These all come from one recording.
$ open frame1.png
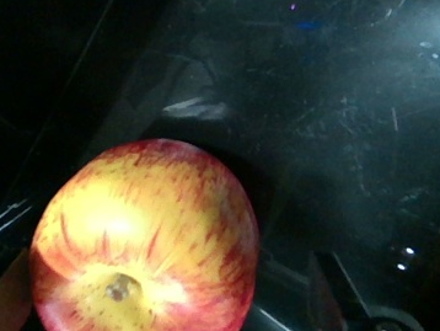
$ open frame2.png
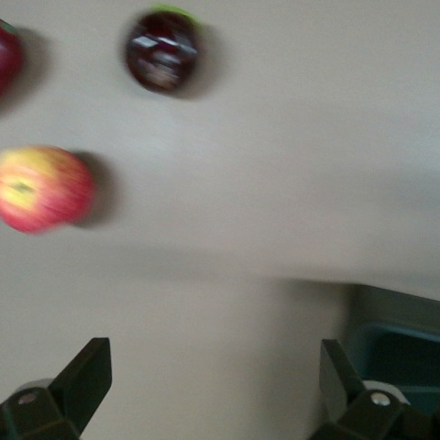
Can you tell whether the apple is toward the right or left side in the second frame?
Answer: left
